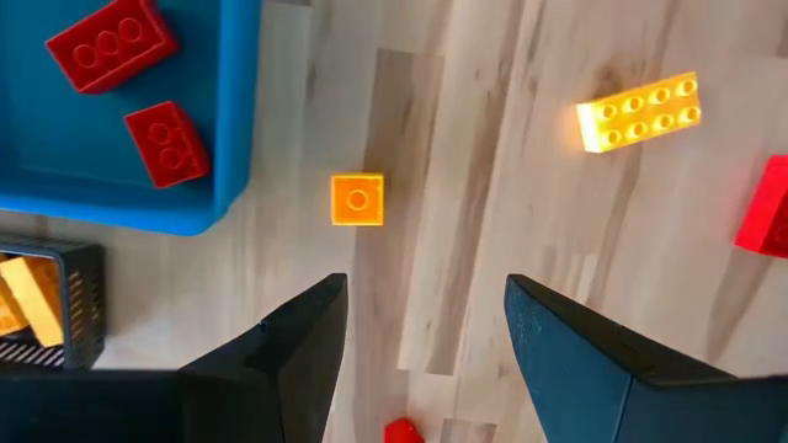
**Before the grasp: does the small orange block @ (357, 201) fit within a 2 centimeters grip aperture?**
no

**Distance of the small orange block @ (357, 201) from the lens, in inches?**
10.2 inches

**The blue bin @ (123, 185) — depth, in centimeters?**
27.8 centimeters

